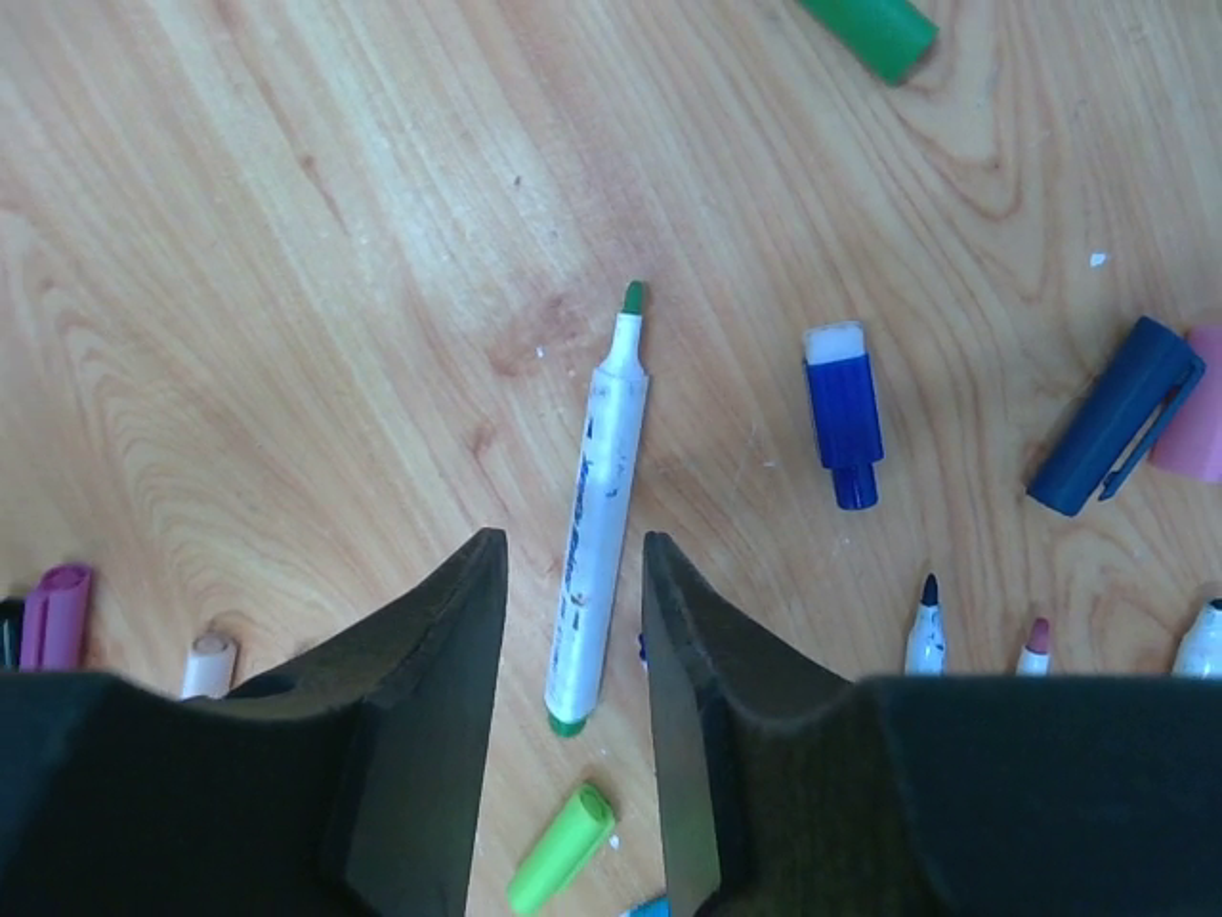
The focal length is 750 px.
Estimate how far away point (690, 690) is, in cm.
7.4
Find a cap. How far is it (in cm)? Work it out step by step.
Location: (1156, 367)
Endpoints: (1059, 511), (1177, 337)
Span in the image = √((1177 - 1059)² + (511 - 337)²) = 210 px
Real span ≈ 4.0 cm
Depth = focal length × real span / span in the image = 750 × 4.0 / 210 = 14.3 cm
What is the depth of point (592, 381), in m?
0.17
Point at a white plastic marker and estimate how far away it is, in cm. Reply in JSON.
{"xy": [621, 383], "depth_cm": 16.4}
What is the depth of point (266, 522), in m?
0.20
